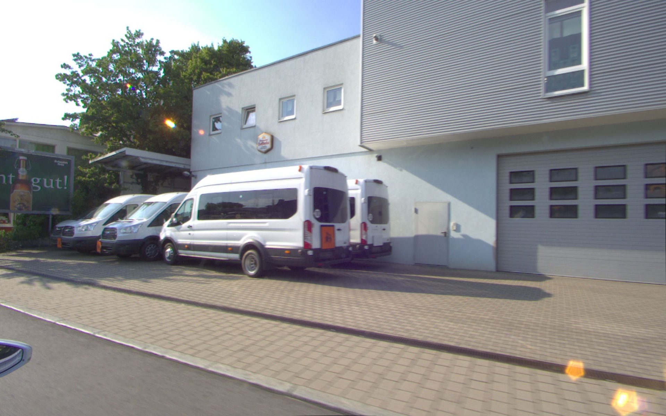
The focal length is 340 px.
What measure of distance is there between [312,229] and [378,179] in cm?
546

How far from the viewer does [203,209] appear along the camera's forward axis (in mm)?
9778

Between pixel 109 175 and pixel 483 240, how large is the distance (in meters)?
18.5

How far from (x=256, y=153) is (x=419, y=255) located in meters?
8.97

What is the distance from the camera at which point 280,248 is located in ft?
26.8

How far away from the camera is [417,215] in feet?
38.4

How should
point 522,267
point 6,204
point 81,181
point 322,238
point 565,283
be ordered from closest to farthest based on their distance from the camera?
point 322,238
point 565,283
point 522,267
point 6,204
point 81,181

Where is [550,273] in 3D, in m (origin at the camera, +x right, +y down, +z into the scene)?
(6.24, 1.64, 9.78)

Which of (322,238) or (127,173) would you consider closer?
(322,238)

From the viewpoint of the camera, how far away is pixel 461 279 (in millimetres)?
8913

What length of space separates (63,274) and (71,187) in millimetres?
10592

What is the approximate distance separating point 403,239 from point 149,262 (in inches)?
339

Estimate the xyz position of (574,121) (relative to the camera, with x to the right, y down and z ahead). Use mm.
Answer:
(6212, -2299, 8779)

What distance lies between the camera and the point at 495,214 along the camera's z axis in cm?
1042

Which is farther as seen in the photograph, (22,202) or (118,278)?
(22,202)

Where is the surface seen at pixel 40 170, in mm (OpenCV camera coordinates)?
(-13834, -1991, 16073)

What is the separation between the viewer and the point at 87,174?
18.6 m

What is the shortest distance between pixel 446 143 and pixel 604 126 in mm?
4122

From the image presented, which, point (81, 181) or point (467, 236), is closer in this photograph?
point (467, 236)

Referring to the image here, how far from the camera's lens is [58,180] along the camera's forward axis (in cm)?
1636

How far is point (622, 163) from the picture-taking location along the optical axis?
9019mm

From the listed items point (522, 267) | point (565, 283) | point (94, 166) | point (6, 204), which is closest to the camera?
point (565, 283)

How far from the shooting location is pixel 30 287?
7.12 meters
